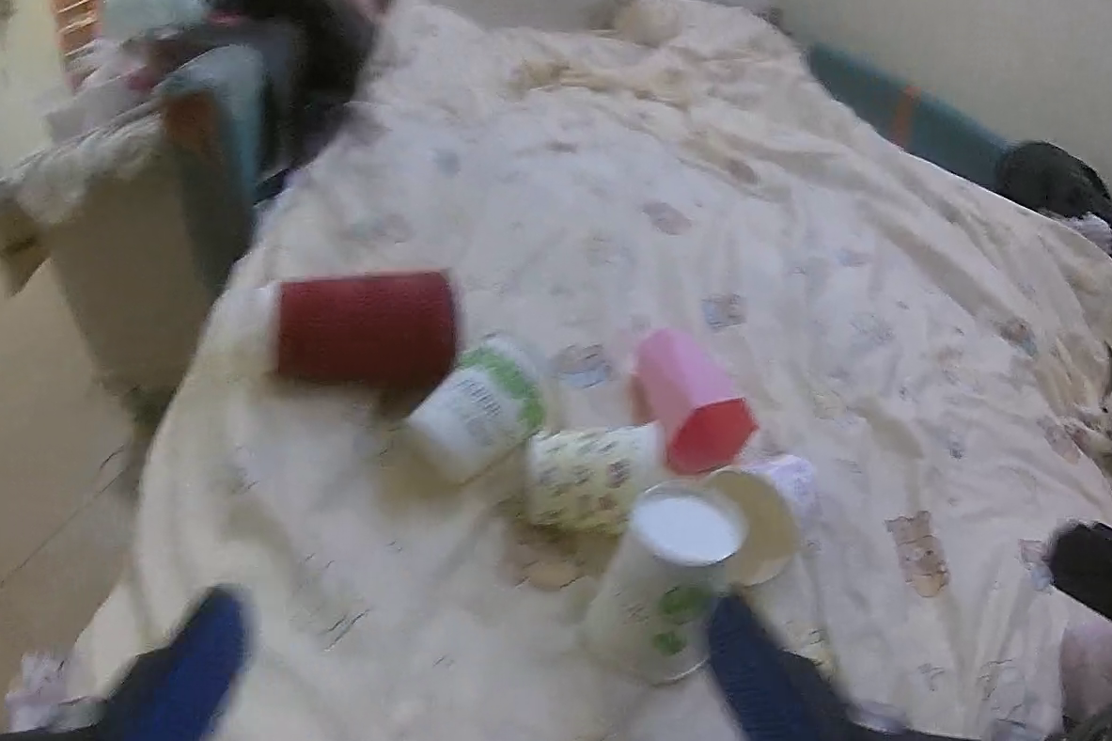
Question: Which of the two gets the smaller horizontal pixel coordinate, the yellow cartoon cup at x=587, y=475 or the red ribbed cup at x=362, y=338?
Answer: the red ribbed cup

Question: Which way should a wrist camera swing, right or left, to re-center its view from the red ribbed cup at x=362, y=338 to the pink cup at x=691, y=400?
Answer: right

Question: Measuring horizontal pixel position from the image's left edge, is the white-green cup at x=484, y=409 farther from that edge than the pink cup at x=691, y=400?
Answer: no

